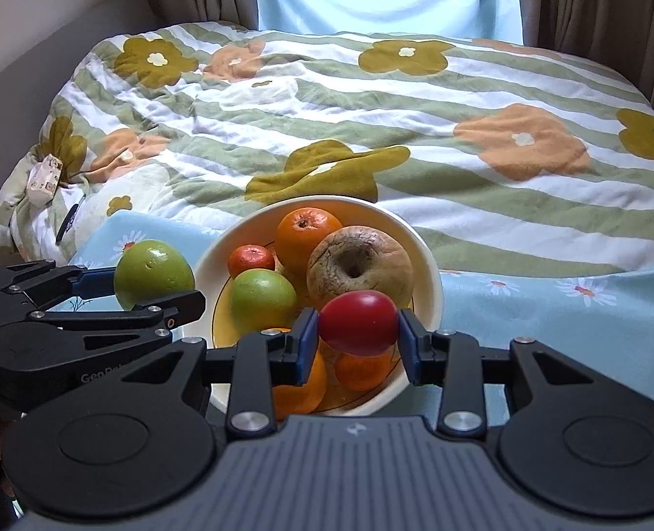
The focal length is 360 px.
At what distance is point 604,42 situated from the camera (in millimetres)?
787

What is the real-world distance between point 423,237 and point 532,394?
0.486 metres

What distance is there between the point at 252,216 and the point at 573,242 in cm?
47.2

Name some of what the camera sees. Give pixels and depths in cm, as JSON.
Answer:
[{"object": "small tangerine", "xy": [251, 259], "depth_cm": 28.3}, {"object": "wrinkled brown apple", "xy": [359, 265], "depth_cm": 22.8}, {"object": "small red fruit", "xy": [359, 322], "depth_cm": 13.0}, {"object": "light blue daisy-print cloth", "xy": [569, 316], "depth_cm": 23.9}]

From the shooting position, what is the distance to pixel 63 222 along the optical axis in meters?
0.749

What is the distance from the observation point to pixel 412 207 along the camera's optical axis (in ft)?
1.864

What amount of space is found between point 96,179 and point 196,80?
18.53 inches

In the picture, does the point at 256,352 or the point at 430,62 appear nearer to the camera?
the point at 256,352

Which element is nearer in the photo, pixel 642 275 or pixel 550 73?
pixel 642 275

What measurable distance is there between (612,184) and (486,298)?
19.31 inches

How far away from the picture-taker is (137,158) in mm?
838

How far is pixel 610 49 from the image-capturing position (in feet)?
2.599

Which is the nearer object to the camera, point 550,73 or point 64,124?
point 550,73

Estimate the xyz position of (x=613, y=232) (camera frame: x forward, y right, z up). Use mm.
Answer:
(448, 461, 42)

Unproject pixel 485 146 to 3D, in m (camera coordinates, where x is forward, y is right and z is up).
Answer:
(0.620, 0.304, 0.227)

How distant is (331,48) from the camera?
958mm

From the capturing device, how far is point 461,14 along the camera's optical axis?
3.532 ft

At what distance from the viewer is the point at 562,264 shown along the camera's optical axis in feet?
1.475
